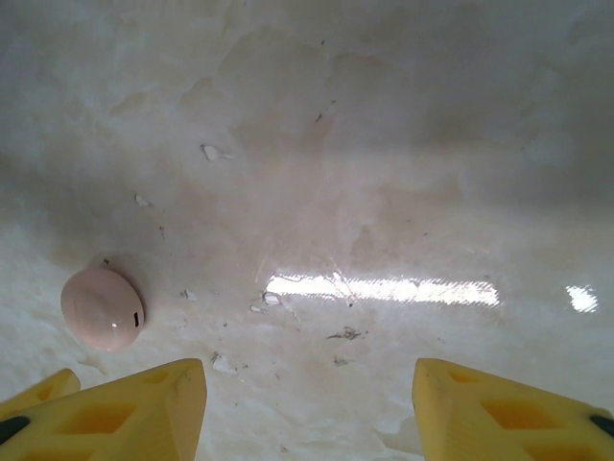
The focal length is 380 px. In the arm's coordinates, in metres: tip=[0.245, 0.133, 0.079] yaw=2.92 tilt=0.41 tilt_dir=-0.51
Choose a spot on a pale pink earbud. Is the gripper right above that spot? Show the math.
Pale pink earbud: pixel (101, 304)
Where the gripper would land: (374, 267)
Gap right in the picture ≈ -0.139 m
Gap up in the picture ≈ -0.037 m
Picture right, in the arm's axes = (cos(yaw), sin(yaw)) = (cos(2.92), sin(2.92)) = (-0.976, 0.220)
Picture up, in the arm's axes = (-sin(yaw), cos(yaw)) = (-0.220, -0.976)
Move = gap right · picture right + gap up · picture up = -0.139 · (-0.976, 0.220) + (-0.037) · (-0.220, -0.976) = (0.144, 0.006) m
Goal = tip + move = (0.245, 0.133) + (0.144, 0.006) = (0.389, 0.139) m
Length of the move = √(0.144² + 0.006²) = 0.144 m
Lined up (within 0.02 m)? 0.144 ≥ 0.02, so no
